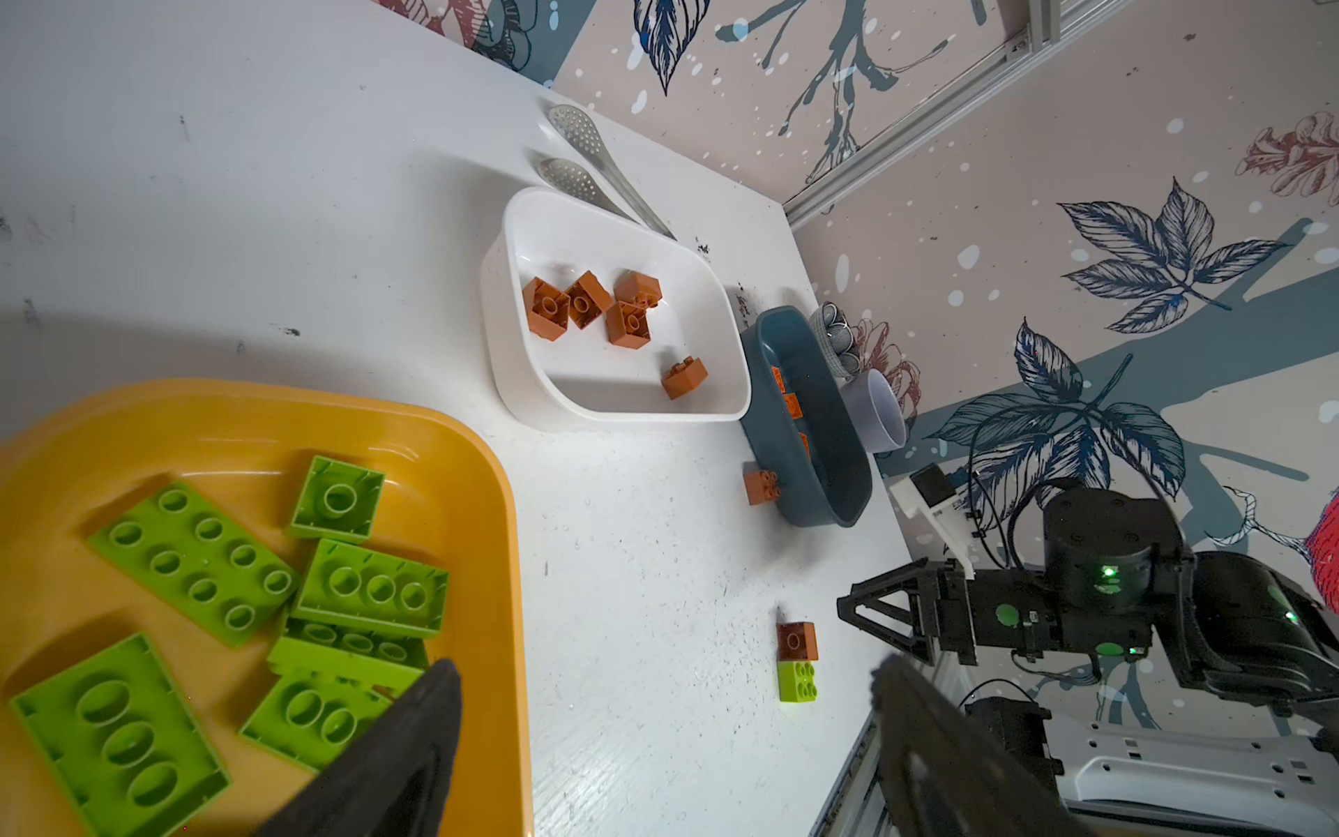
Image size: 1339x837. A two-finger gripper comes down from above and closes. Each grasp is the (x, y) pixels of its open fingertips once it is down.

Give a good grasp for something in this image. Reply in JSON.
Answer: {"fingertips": [[603, 296], [616, 364]]}

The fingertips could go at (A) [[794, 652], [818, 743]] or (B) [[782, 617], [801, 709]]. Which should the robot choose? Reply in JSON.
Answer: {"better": "B", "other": "finger_hits_object"}

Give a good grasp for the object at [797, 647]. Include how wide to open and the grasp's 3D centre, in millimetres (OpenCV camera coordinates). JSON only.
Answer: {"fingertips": [[786, 611], [796, 714]], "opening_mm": 84, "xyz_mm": [122, 230, 459]}

